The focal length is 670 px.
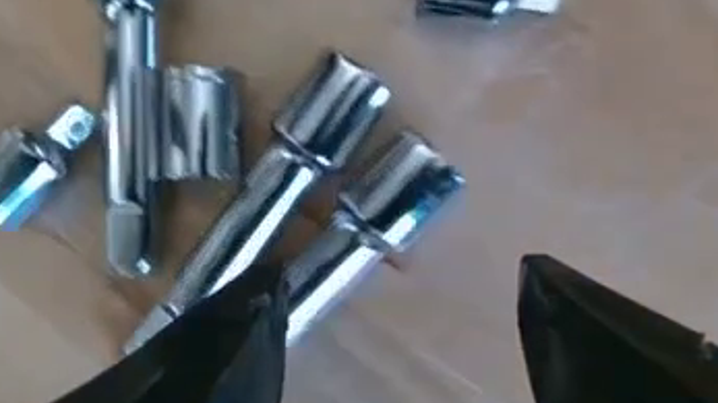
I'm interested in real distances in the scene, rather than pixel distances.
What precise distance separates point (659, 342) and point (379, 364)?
0.07m

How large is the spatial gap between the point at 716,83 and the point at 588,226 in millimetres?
40

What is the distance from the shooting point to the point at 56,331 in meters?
0.14

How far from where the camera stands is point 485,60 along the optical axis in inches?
5.44

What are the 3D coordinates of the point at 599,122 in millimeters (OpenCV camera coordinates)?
(50, -16, 139)

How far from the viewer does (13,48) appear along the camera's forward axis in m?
0.14

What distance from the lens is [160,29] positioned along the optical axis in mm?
136

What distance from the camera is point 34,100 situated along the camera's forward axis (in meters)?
0.14

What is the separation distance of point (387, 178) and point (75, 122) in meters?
0.06

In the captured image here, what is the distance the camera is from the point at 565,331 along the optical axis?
94 millimetres

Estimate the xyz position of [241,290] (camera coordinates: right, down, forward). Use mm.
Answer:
(-16, 12, 88)

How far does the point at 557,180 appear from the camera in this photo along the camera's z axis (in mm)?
139

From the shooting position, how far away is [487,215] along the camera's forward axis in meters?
0.14

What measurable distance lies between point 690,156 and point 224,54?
99 mm

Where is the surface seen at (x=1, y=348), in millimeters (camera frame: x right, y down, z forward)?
(-74, 30, 138)

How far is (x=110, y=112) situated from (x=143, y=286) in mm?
36

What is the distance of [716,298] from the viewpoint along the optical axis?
0.14 meters
